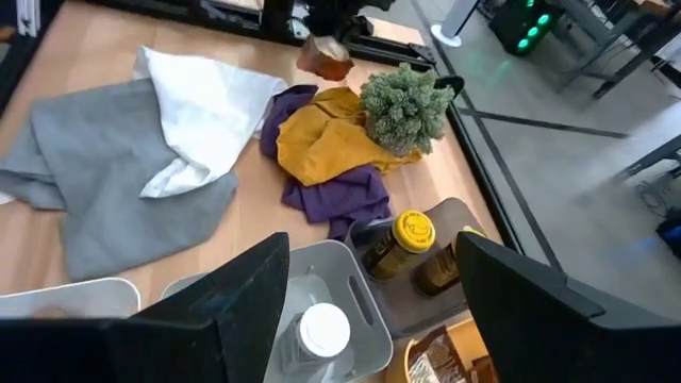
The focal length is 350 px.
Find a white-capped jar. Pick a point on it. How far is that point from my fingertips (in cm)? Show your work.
Where the fingertips would meet: pixel (370, 249), depth ≈ 10.9 cm
White-capped jar: pixel (315, 336), depth ≈ 29.2 cm
Ahead = object depth − fingertip depth = 29.2 − 10.9 = 18.3 cm
Right of the fingertips ≈ -2.9 cm
Down from the fingertips ≈ 10.6 cm
Straight-line distance = √(ahead² + right² + down²) = √(18.3² + (-2.9)² + 10.6²) = 21.3 cm
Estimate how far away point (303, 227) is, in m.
0.479
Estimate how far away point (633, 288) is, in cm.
228.5
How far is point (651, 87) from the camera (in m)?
4.761
